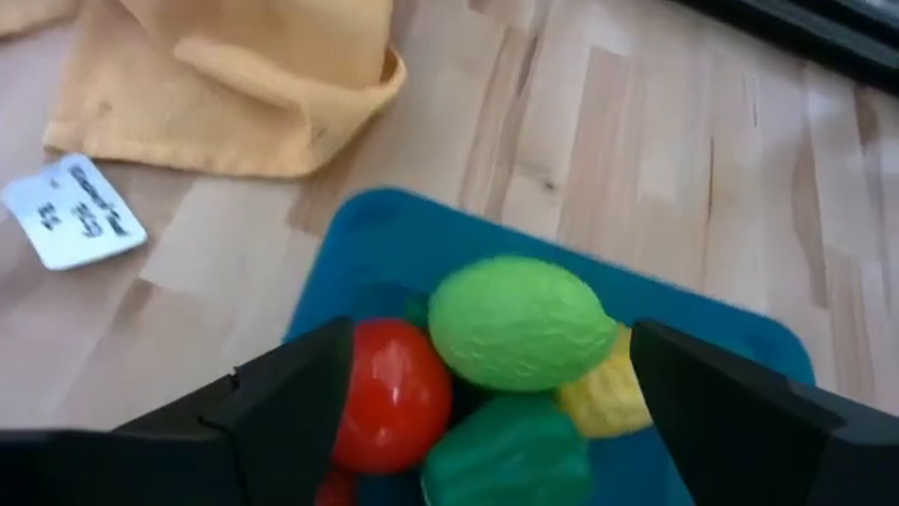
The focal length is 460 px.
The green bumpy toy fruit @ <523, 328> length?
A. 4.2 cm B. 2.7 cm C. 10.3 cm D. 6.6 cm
D.

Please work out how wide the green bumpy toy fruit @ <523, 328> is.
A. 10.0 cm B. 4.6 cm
B.

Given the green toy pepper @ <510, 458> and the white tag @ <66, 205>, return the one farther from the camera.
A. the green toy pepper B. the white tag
B.

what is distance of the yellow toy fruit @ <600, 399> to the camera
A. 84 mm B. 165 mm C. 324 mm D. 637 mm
B.

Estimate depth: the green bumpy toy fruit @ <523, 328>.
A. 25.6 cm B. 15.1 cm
B.

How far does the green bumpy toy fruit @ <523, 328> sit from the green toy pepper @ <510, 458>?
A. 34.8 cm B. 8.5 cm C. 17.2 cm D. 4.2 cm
D.

